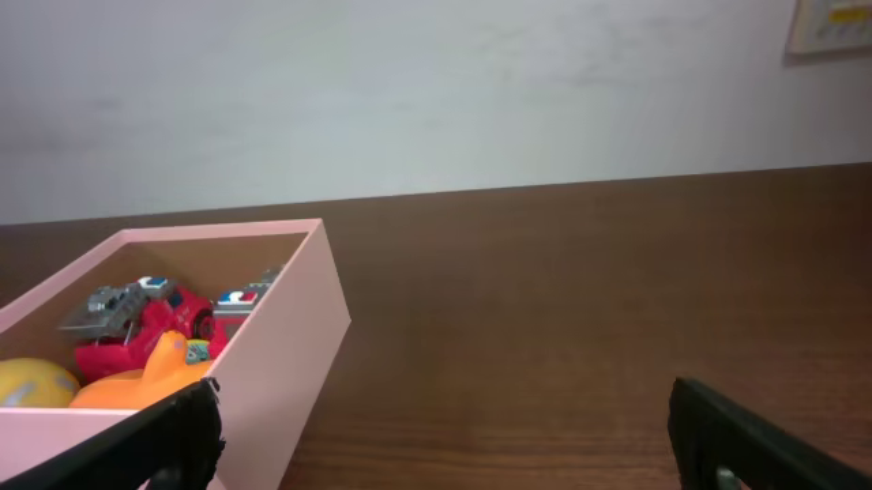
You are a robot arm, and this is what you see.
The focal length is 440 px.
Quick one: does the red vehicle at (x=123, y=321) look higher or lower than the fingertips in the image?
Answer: higher
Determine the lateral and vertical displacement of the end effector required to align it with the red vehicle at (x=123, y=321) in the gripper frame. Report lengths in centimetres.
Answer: left: 22.7 centimetres / down: 11.4 centimetres
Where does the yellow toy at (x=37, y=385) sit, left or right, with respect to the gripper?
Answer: left
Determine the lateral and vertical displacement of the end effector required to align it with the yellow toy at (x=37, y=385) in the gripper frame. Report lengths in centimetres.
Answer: left: 23.0 centimetres / down: 11.0 centimetres
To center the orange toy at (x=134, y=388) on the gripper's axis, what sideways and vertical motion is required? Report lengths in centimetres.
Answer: left: 19.2 centimetres / down: 13.0 centimetres
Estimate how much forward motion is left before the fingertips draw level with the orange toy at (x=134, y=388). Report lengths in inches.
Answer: approx. 5.7 inches
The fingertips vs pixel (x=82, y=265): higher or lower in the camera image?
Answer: lower
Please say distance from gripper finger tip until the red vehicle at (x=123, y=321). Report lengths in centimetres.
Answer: approx. 31.9 centimetres
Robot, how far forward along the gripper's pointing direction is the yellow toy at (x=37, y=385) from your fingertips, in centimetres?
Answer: approx. 12.4 centimetres
